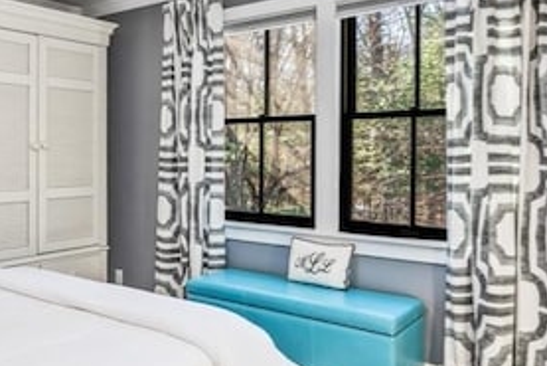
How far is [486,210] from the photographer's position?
10.5ft

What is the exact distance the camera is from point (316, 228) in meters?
3.86

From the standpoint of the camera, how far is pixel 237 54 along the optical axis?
429 cm

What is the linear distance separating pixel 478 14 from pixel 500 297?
1361mm

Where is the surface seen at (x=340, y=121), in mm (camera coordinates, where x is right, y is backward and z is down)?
(369, -3765, -351)

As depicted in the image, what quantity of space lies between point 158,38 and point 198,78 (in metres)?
0.61

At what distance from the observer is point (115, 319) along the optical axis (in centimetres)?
219

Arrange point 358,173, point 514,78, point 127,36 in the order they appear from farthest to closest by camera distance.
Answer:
point 127,36 → point 358,173 → point 514,78

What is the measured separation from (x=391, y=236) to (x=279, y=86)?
1.20 metres

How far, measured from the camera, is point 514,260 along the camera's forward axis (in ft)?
10.3

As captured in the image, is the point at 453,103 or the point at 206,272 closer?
the point at 453,103

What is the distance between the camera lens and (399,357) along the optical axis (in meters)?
3.19

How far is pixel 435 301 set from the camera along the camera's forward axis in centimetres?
348

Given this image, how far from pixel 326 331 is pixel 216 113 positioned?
5.13 feet

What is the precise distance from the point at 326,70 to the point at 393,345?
1.61 meters

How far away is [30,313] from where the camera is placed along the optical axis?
2.24 m

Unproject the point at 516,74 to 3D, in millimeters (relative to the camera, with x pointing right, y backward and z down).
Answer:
(1107, -3143, -499)

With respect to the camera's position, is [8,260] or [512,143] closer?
[512,143]

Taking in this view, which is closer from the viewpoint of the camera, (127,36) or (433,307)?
(433,307)

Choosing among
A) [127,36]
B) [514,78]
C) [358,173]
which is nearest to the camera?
[514,78]

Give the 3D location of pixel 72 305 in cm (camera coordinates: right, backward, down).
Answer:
(-78, -232, 48)

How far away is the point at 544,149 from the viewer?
3.10 m

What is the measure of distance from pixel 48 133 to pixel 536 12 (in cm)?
289
